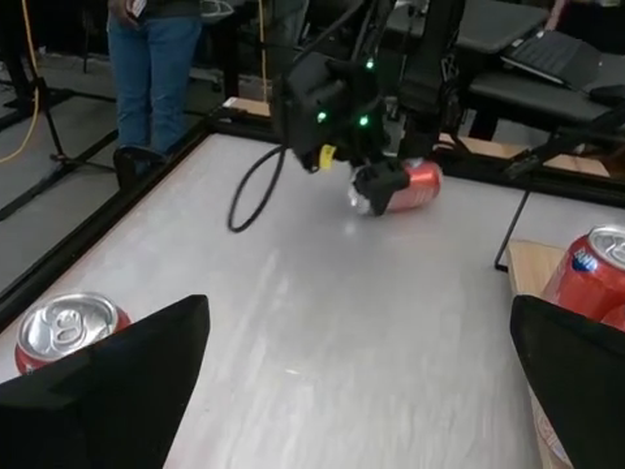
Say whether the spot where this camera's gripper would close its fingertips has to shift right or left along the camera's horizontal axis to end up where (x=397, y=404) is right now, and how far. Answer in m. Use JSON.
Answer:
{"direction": "right", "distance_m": 0.062}

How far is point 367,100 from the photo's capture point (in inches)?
17.16

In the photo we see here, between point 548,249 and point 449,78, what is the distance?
0.265m

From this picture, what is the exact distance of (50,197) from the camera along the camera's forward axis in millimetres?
1925

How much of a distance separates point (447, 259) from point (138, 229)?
37.9 cm

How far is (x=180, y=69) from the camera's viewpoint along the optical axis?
165.7 cm

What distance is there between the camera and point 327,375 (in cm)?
37.8

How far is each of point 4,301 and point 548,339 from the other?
461 mm

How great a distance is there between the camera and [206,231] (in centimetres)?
52.3

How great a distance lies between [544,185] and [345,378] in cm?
48.9

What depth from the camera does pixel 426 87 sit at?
58.1 cm

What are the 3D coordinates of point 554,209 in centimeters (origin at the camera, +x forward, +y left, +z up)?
(63.0, -36.5, 3.8)

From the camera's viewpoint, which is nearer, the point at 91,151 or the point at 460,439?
the point at 460,439

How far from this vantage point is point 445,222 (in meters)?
0.580

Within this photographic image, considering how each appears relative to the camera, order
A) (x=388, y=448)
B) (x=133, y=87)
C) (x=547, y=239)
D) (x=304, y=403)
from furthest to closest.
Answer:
(x=133, y=87)
(x=547, y=239)
(x=304, y=403)
(x=388, y=448)

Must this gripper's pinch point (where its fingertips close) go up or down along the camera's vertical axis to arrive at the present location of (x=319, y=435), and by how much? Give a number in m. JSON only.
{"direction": "down", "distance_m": 0.141}

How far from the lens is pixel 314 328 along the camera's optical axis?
0.419 metres

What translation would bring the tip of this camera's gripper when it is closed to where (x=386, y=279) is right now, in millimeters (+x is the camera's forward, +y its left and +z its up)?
(374, -73, -32)

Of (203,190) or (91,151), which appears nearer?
(203,190)

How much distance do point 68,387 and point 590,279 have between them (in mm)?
282

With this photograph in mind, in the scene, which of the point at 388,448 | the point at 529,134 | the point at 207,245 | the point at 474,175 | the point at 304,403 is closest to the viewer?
the point at 388,448

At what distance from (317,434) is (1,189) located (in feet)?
7.182

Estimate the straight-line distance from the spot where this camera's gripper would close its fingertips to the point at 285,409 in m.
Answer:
0.273

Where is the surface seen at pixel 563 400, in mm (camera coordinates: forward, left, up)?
(85, -52, -34)

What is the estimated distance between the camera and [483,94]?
2.882 feet

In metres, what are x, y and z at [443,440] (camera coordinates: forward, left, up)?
(0.338, -0.107, -0.168)

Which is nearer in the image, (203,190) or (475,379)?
(475,379)
